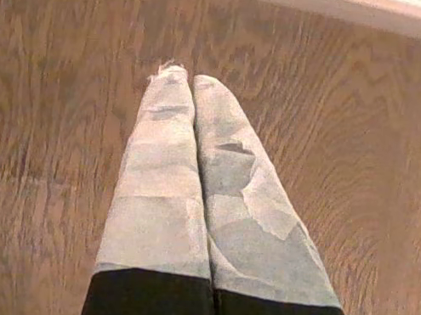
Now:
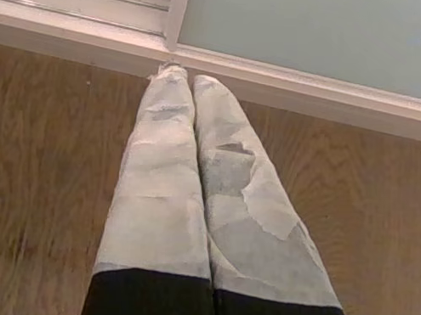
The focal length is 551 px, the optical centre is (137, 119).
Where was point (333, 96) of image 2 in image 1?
[382, 3]
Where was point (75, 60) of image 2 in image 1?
out of view
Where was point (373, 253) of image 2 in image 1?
[407, 178]
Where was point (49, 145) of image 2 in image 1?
[52, 56]
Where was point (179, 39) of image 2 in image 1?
out of view
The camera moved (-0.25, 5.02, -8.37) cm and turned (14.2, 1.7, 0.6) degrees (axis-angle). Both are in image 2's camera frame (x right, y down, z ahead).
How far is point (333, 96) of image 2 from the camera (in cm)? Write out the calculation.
Match in image 1: (382, 3)
Lens distortion: small
With the camera's turn undone = (382, 3) rotated by (-14.2, -1.7, -0.6) degrees = (357, 139)
Disparity in y = 139 - 96 = 43 px
Pixels from centre = 139 - 119 = 20 px
Depth = (focal length * move down - pixels from centre * move ahead) / disparity = (551 * 5.02 - 20 * (-8.37)) / 43 = (2766.02 - (-167.4)) / 43 = 2933.42 / 43 = 68.2 cm
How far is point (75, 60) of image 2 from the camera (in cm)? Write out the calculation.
Match in image 1: out of view, so can't triangulate
Estimated depth ~ 74.8 cm
